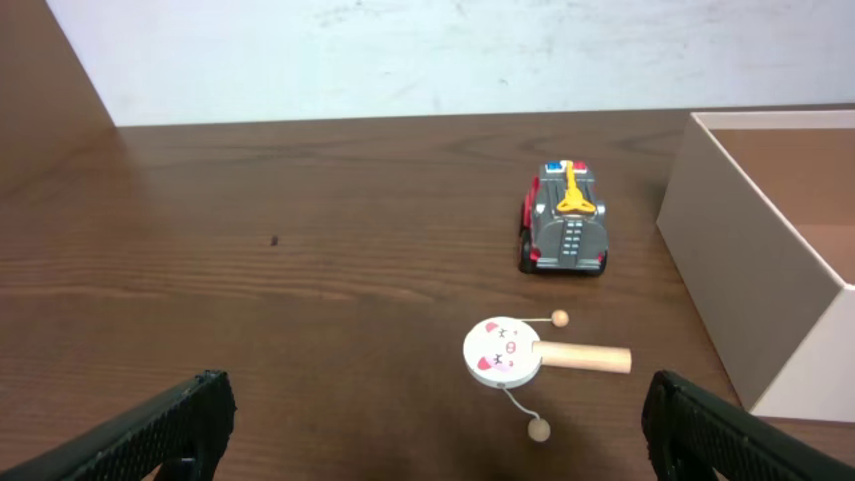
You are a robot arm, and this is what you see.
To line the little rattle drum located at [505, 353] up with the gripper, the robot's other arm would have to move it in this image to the left.
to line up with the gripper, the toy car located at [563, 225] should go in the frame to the left.
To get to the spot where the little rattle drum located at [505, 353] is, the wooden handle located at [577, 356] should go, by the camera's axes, 4.4 centimeters to the left, 0.0 centimeters up and 0.7 centimeters forward.
